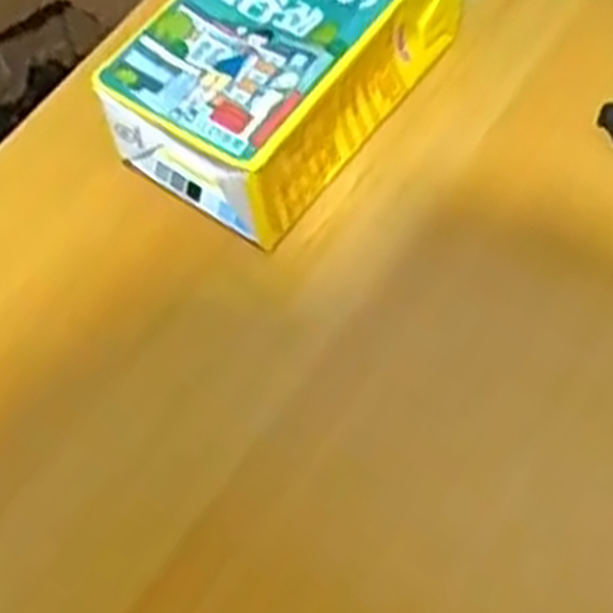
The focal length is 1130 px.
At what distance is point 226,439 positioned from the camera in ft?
1.055

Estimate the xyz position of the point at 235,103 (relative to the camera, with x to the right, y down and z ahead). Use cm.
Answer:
(-2.0, -5.8, 32.6)

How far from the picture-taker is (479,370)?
0.327 meters

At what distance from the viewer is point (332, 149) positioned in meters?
0.354

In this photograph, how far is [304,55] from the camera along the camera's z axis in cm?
33.2

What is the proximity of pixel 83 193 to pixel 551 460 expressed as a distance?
0.168m

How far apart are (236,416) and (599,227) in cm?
12.4

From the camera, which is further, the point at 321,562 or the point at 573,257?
the point at 573,257

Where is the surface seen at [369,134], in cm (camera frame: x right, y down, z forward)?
(2.0, -5.5, 36.6)

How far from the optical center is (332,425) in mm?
324

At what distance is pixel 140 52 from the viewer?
13.33 inches

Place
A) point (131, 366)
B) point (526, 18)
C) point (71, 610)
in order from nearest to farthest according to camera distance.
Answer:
point (71, 610) < point (131, 366) < point (526, 18)

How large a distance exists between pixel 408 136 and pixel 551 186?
1.94 inches

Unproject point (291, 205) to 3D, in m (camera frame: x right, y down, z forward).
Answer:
(-0.005, -0.031, 0.345)

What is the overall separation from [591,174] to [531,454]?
0.314 feet

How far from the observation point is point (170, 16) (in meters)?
0.344

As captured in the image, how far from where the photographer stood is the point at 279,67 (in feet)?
1.084

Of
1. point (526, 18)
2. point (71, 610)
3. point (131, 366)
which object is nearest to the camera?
point (71, 610)

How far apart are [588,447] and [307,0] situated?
0.158 metres

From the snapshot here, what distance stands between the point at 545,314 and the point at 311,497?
87 millimetres

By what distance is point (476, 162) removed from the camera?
1.188ft

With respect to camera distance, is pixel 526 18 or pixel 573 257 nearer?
pixel 573 257

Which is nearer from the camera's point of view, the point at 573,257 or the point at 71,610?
the point at 71,610
